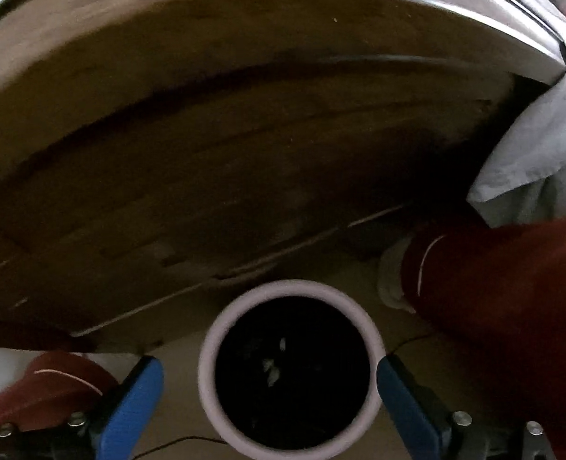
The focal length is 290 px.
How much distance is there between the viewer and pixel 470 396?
0.440 meters

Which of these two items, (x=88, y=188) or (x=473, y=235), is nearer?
(x=88, y=188)

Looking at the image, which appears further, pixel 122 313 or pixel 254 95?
pixel 122 313

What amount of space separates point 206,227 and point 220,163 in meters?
0.051

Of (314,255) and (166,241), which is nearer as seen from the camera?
(166,241)

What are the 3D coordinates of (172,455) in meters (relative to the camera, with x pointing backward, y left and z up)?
(-0.364, 0.193, -0.389)

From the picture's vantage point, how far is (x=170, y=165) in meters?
0.079

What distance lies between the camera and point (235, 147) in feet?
0.281

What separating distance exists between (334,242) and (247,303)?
0.357 feet

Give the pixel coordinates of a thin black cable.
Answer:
[168, 444]

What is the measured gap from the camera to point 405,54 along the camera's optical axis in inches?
2.53

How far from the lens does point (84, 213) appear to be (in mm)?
76

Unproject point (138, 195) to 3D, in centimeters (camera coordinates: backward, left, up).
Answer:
(-8.5, 4.6, 1.3)

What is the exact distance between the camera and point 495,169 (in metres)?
0.175

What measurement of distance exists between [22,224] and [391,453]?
2.028 feet

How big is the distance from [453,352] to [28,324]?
2.140ft

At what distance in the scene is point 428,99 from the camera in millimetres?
96

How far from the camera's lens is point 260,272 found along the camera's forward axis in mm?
269
